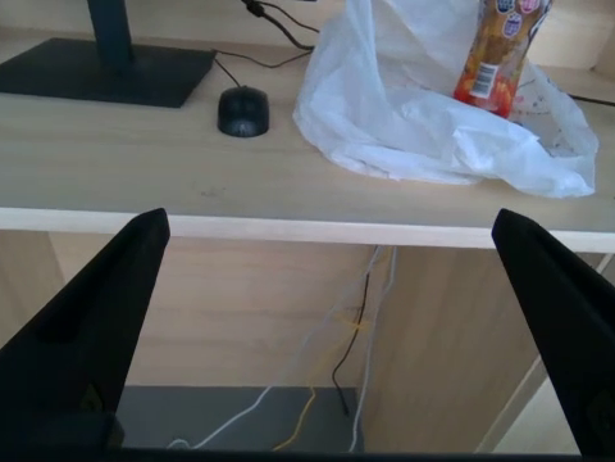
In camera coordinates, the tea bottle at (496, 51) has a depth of 44 cm.
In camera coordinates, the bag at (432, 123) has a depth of 32 cm.
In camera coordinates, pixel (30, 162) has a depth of 34 cm.
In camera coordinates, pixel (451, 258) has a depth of 65 cm.
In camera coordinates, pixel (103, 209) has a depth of 29 cm.
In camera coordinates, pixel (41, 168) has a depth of 33 cm.
